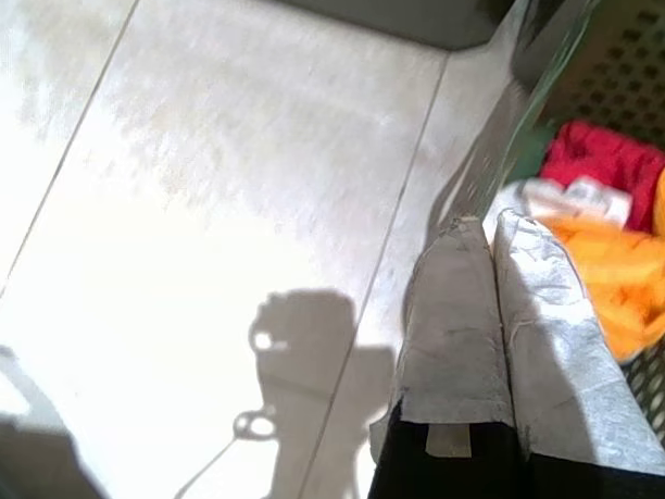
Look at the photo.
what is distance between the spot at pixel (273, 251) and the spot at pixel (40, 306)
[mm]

approx. 235 mm

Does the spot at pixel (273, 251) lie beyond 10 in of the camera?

yes

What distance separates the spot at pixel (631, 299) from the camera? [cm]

approx. 63.6 cm

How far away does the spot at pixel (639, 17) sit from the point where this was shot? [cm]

approx. 59.0 cm

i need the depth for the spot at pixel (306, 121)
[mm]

approx. 816 mm

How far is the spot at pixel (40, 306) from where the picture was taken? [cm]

approx. 74.8 cm

